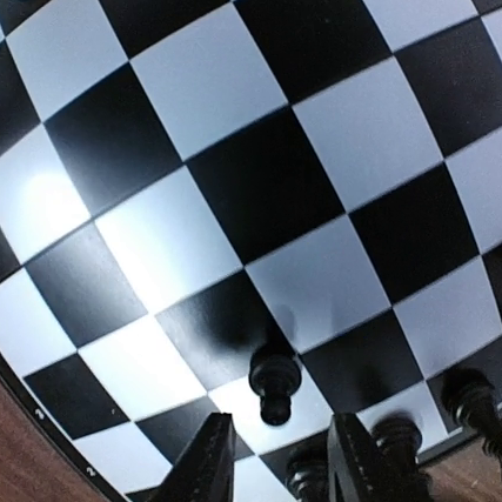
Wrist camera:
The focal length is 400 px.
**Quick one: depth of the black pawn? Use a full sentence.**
As far as I can tell, the black pawn is 10.5 centimeters from the camera.

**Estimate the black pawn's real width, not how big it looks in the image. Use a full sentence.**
The black pawn is roughly 1.3 centimeters across.

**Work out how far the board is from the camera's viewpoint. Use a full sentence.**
The z-distance from the camera to the board is 10.4 centimeters.

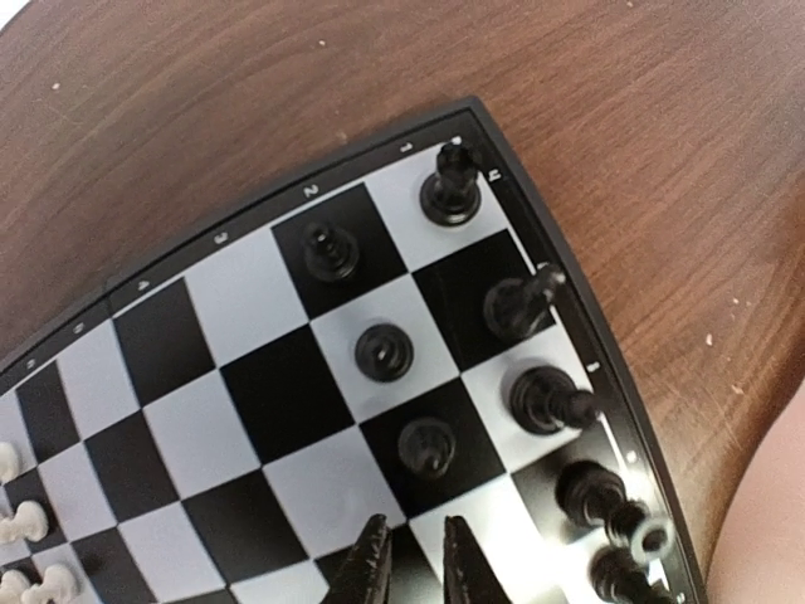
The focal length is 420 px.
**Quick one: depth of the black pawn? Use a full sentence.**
As far as I can tell, the black pawn is 10.9 centimeters from the camera.

